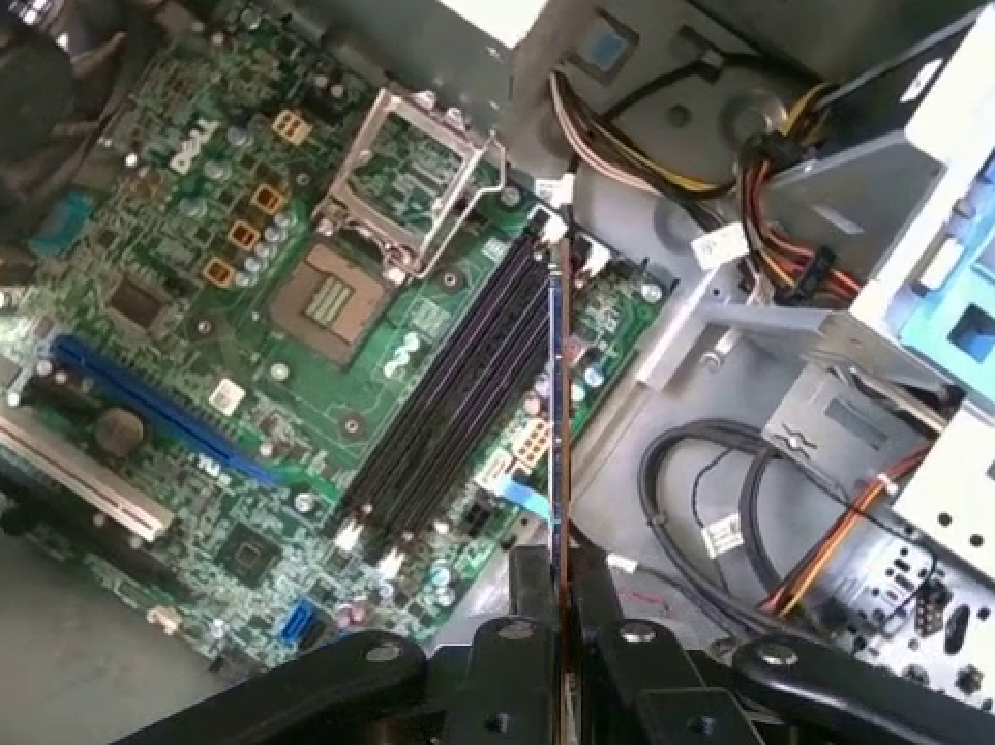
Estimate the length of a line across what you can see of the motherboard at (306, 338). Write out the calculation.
Actual size ≈ 24.8 cm
Edges: (131, 603), (454, 117)
Size in pixels = √((454 − 131)² + (603 − 117)²) = 584 px
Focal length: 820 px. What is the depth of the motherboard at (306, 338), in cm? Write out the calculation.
Depth = focal length × actual size ÷ size in pixels = 820 × 24.8 ÷ 584 = 34.8 cm
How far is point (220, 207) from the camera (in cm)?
34.4
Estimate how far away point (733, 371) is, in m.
0.362
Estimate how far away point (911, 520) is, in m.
0.206
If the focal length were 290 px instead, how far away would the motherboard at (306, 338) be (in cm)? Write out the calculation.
Depth = focal length × actual size ÷ size in pixels = 290 × 24.8 ÷ 584 = 12.3 cm
